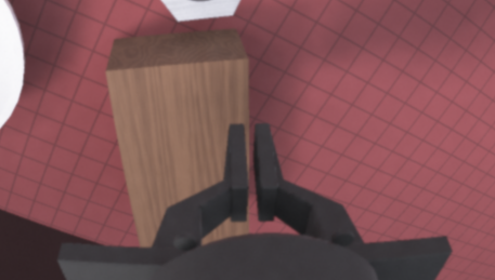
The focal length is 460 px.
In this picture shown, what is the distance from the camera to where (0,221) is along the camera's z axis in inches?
20.18

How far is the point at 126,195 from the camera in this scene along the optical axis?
0.209 meters

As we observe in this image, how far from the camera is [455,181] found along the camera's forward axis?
24.2cm

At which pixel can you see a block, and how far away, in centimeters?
(176,118), 15.6 centimeters

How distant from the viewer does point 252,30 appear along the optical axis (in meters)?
0.173

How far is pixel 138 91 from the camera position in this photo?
148 millimetres

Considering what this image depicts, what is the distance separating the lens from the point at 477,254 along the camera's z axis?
11.45 inches

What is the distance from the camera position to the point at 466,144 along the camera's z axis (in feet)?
0.745
